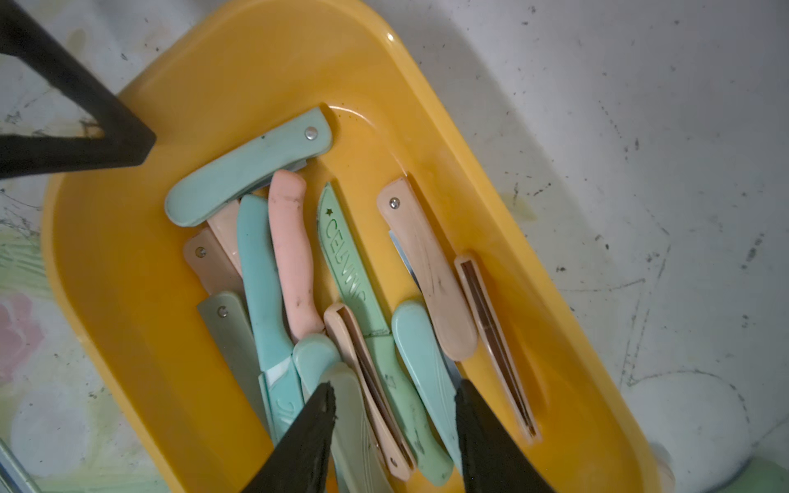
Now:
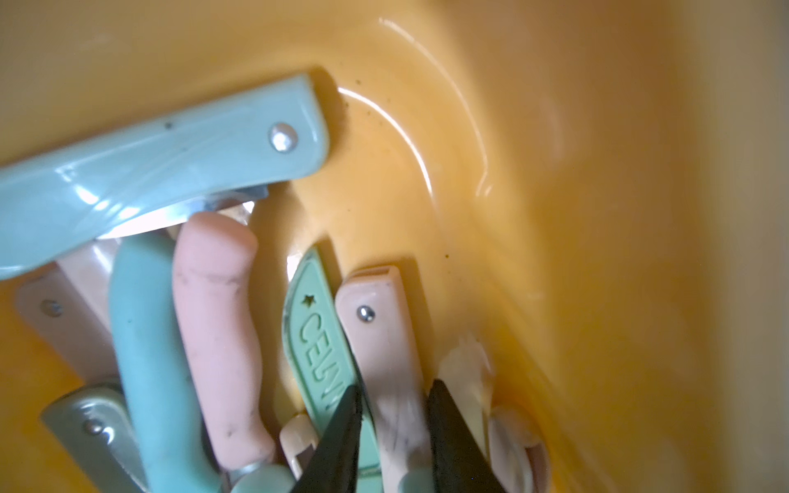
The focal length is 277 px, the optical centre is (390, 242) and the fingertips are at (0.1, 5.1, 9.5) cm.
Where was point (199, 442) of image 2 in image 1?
[280, 315]
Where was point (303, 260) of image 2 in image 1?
[324, 188]
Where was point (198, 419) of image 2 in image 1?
[280, 297]
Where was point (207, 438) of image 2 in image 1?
[284, 311]
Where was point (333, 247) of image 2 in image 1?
[342, 187]
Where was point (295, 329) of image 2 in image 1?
[323, 230]
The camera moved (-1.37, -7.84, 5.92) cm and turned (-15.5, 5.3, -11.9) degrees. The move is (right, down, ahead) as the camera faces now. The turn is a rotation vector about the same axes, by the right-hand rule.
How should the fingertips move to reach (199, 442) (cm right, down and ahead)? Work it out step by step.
Same point in image 1: (280, 315)
Lens distortion: small
Corrected for the turn = (280, 315) rotated by (15.5, -5.3, 11.9) degrees = (247, 213)
Parallax in y = 213 - 442 = -229 px
Pixels from centre = 213 - 242 = -29 px
Depth = (focal length × move down - pixels from centre × move ahead) / parallax = (277 × (-7.84) - (-29) × 5.92) / (-229) = (-2171.68 - (-171.68)) / (-229) = -2000 / (-229) = 8.7 cm
Right of the camera ≈ -6.0 cm
Down from the camera ≈ 5.9 cm
From the fingertips = (right, down, depth) - fingertips = (-6.0, 5.9, 8.7) - (0.1, 5.1, 9.5) = (-6.1, 0.8, -0.8) cm
Between the fingers? no
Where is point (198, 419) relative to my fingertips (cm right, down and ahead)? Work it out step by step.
Same point in image 1: (280, 297)
Lens distortion: small
Corrected for the turn = (280, 297) rotated by (15.5, -5.3, 11.9) degrees = (248, 195)
Parallax in y = 195 - 419 = -224 px
Pixels from centre = 195 - 242 = -47 px
Depth = (focal length × move down - pixels from centre × move ahead) / parallax = (277 × (-7.84) - (-47) × 5.92) / (-224) = (-2171.68 - (-278.24)) / (-224) = -1893.44 / (-224) = 8.5 cm
Right of the camera ≈ -5.9 cm
Down from the camera ≈ 5.0 cm
From the fingertips = (right, down, depth) - fingertips = (-5.9, 5.0, 8.5) - (0.1, 5.1, 9.5) = (-6.0, -0.1, -1.0) cm
Between the fingers? no
